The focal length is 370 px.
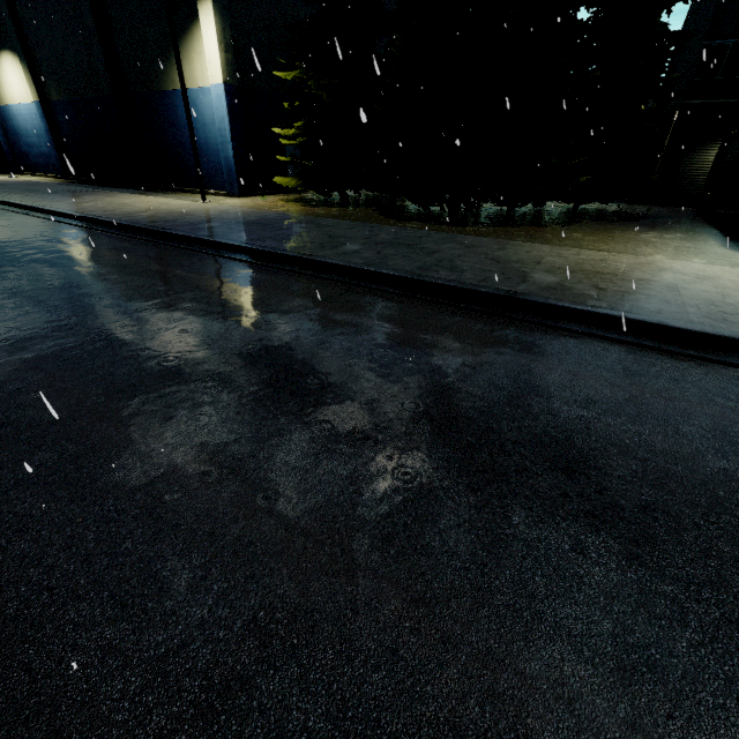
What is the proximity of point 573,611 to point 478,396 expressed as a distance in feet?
7.70

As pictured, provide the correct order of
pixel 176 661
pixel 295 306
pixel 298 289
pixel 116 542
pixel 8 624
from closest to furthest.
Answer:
pixel 176 661
pixel 8 624
pixel 116 542
pixel 295 306
pixel 298 289

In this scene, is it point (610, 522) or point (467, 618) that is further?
point (610, 522)

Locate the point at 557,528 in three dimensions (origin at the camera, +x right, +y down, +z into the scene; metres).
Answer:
(1.42, 1.20, 2.80)

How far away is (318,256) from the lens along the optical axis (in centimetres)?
876

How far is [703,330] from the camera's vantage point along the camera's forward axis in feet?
17.7

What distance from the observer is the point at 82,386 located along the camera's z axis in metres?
4.32

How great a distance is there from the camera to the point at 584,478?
127 inches

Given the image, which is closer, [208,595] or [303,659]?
[303,659]

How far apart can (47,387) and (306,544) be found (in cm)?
382

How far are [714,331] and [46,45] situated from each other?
130 feet

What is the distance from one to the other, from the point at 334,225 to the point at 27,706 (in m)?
12.8

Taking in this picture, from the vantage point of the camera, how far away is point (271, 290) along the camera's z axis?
746cm

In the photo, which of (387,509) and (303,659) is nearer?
(303,659)

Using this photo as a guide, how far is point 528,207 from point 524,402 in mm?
19669

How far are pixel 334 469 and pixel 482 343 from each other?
329 centimetres

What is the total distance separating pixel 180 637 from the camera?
2.12m

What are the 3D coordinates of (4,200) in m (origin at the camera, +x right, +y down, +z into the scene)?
(-16.26, -7.53, 16.44)

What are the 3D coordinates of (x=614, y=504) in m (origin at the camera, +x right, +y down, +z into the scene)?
(2.00, 1.09, 3.01)

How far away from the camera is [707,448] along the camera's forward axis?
361 cm

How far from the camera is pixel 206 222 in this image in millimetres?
12781

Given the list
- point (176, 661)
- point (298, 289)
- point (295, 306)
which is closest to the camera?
point (176, 661)

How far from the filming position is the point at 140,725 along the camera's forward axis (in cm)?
179
